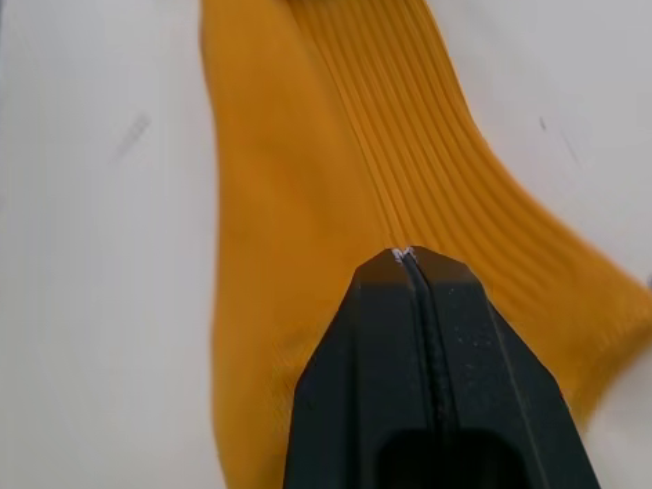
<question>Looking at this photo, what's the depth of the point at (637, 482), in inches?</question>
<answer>4.1 inches</answer>
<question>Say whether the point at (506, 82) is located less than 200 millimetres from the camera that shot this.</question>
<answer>Yes</answer>
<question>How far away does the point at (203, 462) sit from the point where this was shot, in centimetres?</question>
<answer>11.6 centimetres</answer>
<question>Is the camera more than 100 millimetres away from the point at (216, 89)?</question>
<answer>Yes</answer>
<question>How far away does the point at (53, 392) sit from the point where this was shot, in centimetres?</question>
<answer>12.6 centimetres</answer>
